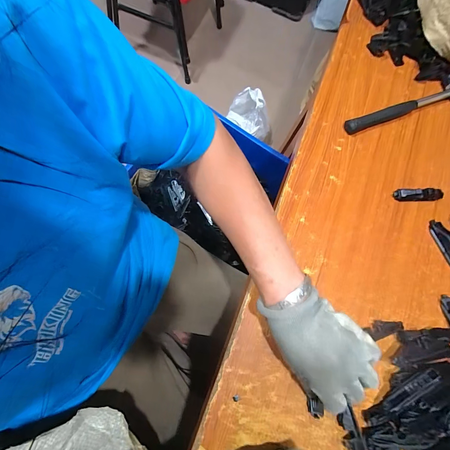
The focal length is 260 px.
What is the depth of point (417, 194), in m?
0.40
